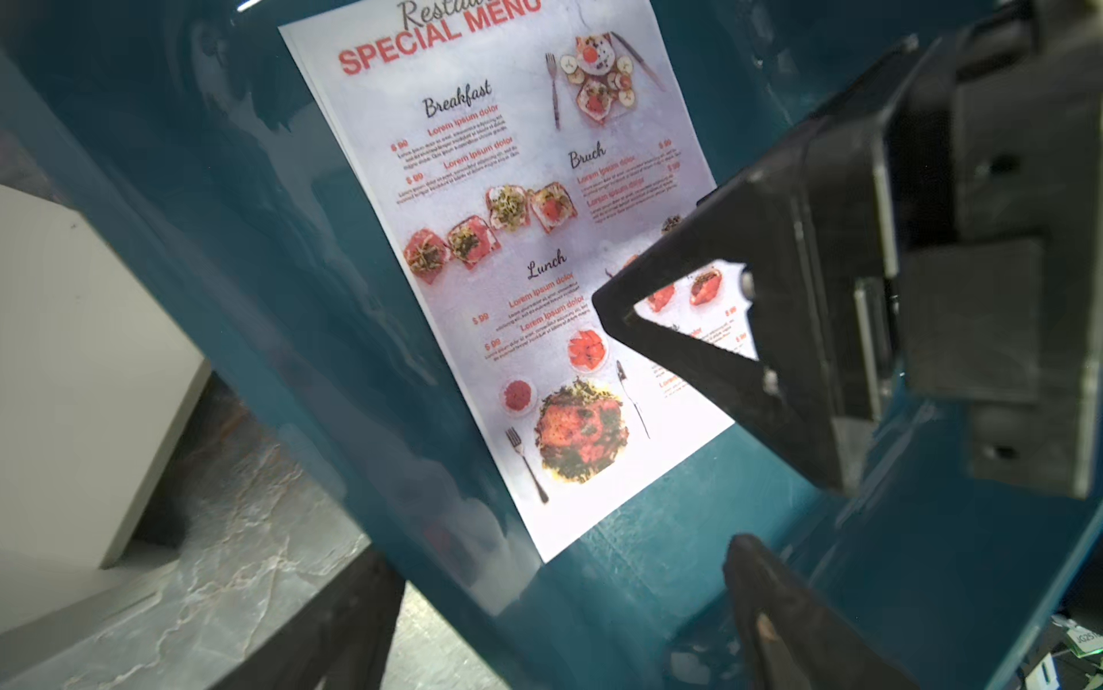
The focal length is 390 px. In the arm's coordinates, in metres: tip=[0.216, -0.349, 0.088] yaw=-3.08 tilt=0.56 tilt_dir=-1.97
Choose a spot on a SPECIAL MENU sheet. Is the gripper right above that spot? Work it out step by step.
SPECIAL MENU sheet: at (507, 116)
Where the gripper would land: (513, 475)
Offset right in the image ~ -0.004 m
Offset up in the image ~ 0.135 m
Image right, in the arm's axes = (cos(yaw), sin(yaw)) = (cos(-3.08), sin(-3.08)) = (-0.998, -0.062)
Image up, in the arm's axes = (-sin(yaw), cos(yaw)) = (0.062, -0.998)
Move = offset right * image right + offset up * image up = -0.004 * (-0.998, -0.062) + 0.135 * (0.062, -0.998) = (0.012, -0.134) m
Target = tip + move = (0.216, -0.349) + (0.012, -0.134) = (0.228, -0.483) m
Distance to move = sqrt(0.012**2 + (-0.134)**2) = 0.135 m
Lined up (within 0.02 m)? 0.135 >= 0.02, so no
